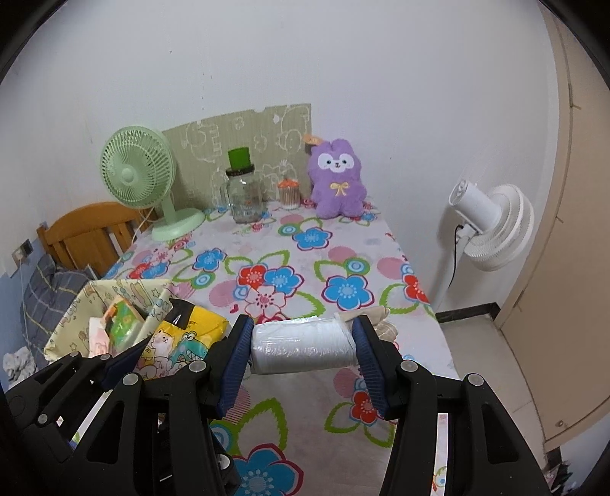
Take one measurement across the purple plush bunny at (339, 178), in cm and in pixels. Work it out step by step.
Physical size ≈ 11.8 cm
Edge pixels: (312, 182), (360, 176)
Size in the image = sqrt((360 - 312)^2 + (182 - 176)^2) = 48 px
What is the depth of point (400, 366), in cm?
7.3
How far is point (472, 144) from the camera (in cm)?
54.5
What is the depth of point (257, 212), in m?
0.569
